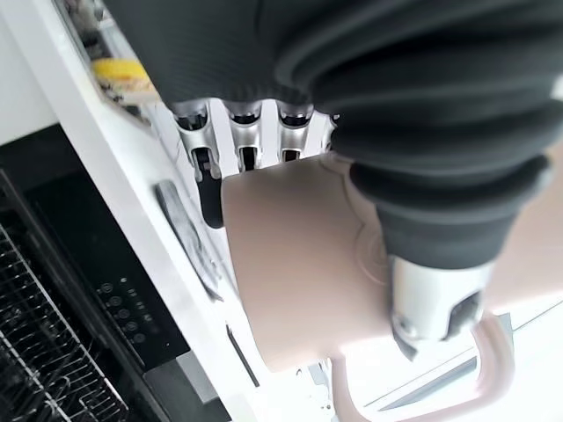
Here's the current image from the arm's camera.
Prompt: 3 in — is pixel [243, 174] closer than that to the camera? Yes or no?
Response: No.

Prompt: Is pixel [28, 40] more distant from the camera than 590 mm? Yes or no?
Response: No.

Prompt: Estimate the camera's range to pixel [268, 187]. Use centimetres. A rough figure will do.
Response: 11 cm.

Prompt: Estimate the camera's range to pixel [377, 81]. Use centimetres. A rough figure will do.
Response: 5 cm.

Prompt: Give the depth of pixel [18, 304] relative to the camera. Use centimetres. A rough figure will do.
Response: 44 cm.

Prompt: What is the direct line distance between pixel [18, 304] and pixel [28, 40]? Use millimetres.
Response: 388 mm.

